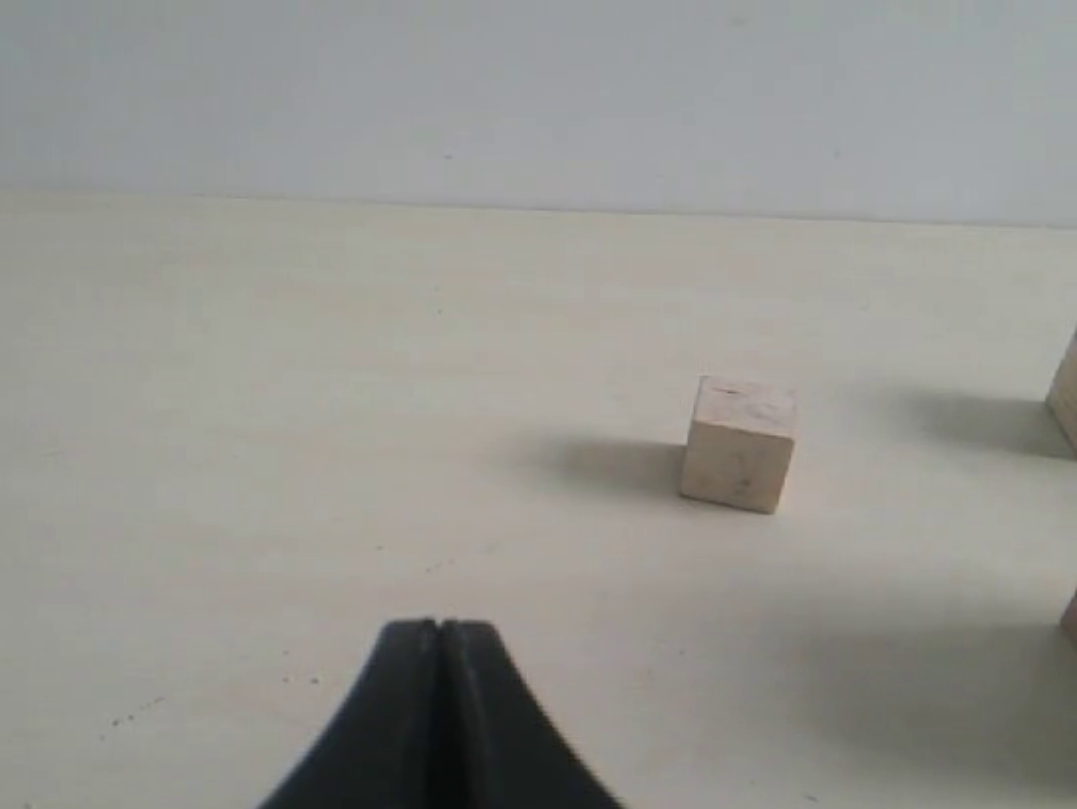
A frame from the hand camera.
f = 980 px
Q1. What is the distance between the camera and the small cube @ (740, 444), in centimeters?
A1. The camera is 39.5 centimeters from the small cube @ (740, 444).

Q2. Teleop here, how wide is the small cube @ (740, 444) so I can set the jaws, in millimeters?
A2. I'd estimate 40 millimeters.

